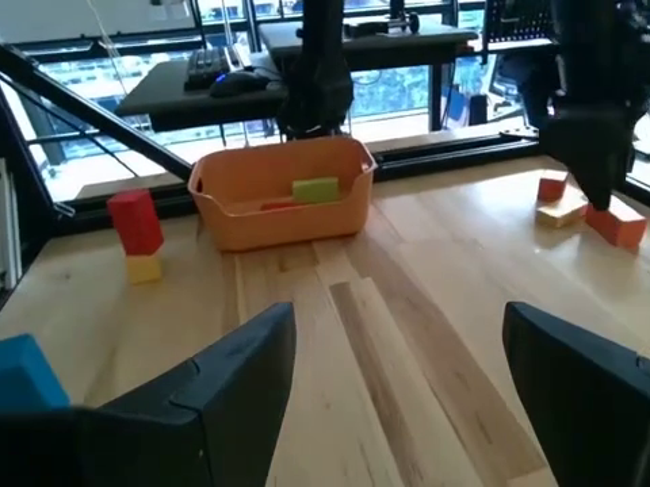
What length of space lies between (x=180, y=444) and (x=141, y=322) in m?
0.40

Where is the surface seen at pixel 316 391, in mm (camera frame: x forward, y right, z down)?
(327, -6, 110)

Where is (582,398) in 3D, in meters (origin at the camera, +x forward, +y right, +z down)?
(0.070, 0.043, 0.026)

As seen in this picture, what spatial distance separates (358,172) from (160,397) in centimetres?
53.5

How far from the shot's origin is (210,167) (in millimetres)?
561

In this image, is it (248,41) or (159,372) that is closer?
(159,372)

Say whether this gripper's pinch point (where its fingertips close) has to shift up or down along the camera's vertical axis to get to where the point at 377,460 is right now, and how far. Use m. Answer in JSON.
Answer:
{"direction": "down", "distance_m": 0.118}

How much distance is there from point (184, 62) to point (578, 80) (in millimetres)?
1241

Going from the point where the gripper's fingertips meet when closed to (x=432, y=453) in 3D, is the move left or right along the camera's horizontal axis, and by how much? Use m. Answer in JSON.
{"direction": "right", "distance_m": 0.048}

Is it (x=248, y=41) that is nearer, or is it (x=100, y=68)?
(x=100, y=68)

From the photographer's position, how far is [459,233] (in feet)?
1.64

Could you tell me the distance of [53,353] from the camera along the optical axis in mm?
396

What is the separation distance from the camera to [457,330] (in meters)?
0.36

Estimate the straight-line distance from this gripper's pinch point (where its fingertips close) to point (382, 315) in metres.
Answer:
0.29

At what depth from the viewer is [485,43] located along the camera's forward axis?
2.12 meters

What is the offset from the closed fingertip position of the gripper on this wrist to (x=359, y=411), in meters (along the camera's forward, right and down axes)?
(0.199, 0.005, 0.099)

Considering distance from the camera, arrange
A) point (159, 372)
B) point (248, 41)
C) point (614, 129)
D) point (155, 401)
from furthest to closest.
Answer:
point (248, 41) → point (159, 372) → point (614, 129) → point (155, 401)

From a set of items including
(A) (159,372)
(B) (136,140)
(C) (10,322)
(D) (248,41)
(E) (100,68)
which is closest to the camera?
(A) (159,372)

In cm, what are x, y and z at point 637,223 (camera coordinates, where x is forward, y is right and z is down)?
(43.1, 32.6, -2.0)

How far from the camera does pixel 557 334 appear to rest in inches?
3.14

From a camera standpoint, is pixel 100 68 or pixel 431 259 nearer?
pixel 431 259

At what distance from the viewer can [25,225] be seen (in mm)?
560

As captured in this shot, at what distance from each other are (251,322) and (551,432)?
6.4 cm

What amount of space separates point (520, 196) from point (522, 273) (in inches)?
7.23

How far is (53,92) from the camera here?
20.37 inches

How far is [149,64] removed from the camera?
2912 millimetres

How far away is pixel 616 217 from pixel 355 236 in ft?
0.93
